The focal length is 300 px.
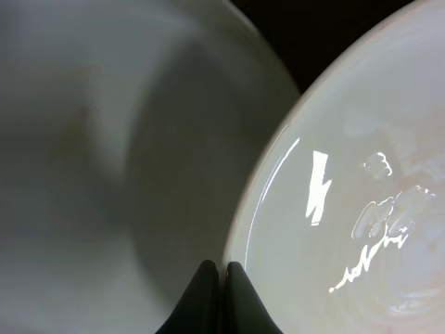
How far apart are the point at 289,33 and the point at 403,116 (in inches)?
1.97

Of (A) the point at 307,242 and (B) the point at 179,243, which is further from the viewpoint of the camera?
(B) the point at 179,243

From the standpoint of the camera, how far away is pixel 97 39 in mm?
108

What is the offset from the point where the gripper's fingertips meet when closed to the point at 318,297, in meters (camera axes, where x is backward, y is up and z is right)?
(-0.016, -0.014, 0.036)

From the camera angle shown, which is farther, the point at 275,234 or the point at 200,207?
the point at 200,207

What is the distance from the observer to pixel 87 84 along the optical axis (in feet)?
0.37

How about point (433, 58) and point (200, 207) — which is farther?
point (200, 207)

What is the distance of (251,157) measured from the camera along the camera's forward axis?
0.12m

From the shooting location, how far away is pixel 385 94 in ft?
0.32

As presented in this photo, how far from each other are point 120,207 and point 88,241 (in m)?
0.02

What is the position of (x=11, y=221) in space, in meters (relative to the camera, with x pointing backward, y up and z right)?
(-0.125, -0.023, -0.089)

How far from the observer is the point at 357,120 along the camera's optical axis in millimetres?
98

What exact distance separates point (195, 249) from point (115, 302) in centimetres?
4.6

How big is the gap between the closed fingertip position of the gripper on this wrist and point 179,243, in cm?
4.0

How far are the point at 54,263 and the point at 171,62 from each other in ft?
0.33

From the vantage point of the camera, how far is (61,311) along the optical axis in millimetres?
137

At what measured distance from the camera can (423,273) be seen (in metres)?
0.12

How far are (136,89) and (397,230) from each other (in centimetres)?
11.2

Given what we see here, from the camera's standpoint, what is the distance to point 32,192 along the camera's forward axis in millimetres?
122

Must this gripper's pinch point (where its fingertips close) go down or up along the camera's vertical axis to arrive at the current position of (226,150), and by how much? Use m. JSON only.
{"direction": "up", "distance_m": 0.041}

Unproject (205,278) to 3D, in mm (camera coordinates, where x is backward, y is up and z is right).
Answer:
(-80, -29, -5)

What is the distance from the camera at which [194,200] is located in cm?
12.6

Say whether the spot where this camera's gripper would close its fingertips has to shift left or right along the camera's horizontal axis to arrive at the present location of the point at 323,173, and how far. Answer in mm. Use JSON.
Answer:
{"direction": "right", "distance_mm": 35}

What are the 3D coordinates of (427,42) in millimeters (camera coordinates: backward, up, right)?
(-94, 39, 64)

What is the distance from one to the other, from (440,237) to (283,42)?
9.6 centimetres
